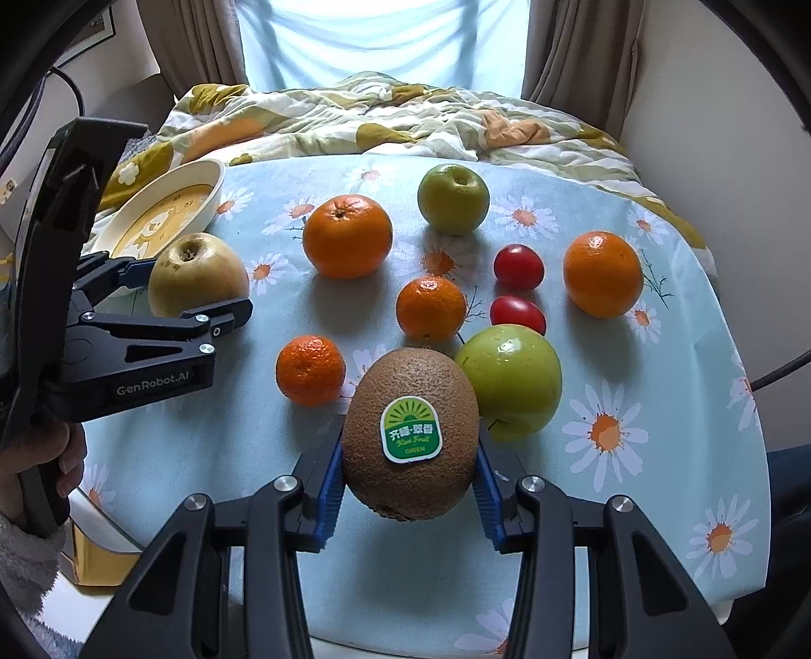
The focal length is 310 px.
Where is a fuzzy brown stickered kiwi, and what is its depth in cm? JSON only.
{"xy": [410, 438], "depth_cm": 9.0}
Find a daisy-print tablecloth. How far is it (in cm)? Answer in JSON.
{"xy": [633, 385], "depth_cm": 16.3}
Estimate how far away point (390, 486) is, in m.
0.087
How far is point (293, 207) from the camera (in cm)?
24.7
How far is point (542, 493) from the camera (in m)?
0.070
